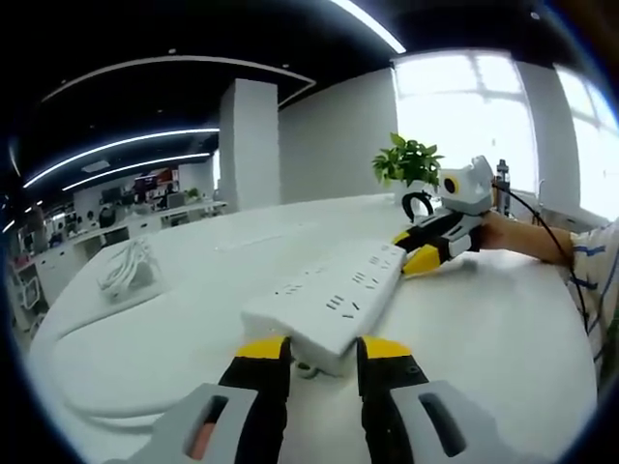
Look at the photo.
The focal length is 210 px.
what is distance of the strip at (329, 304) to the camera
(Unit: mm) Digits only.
126

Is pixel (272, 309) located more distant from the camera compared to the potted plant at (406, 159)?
nope

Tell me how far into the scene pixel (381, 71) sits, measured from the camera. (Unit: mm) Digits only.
1857

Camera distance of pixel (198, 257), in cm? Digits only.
33.5

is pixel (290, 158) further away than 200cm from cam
yep

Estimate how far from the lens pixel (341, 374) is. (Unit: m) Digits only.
0.100

